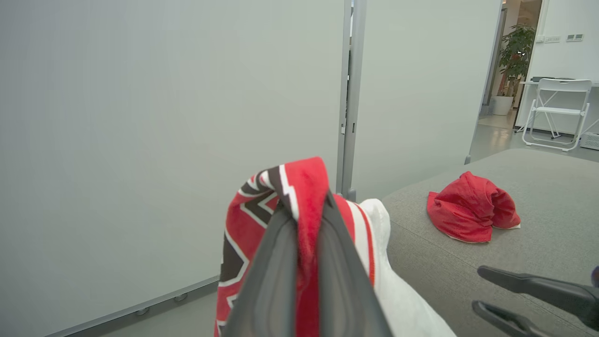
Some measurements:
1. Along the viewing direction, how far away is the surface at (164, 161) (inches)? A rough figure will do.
Looks like 20 in.
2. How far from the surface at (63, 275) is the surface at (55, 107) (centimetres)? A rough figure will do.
Around 35 cm.
